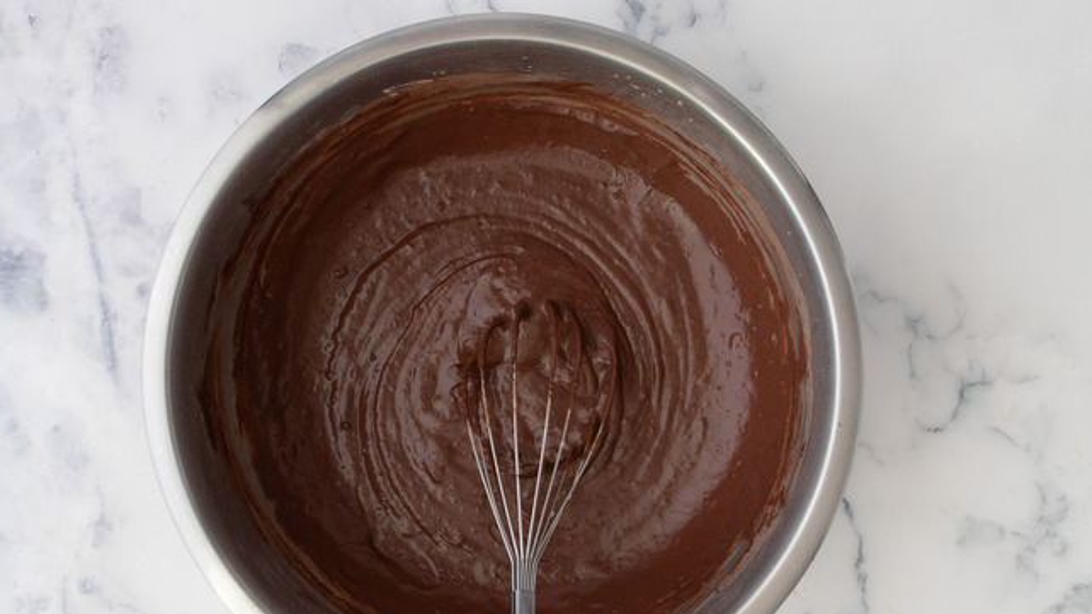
Prompt: Along the viewing direction, how far away is the stainless steel bowl near (225, 230)?
Response: About 446 mm

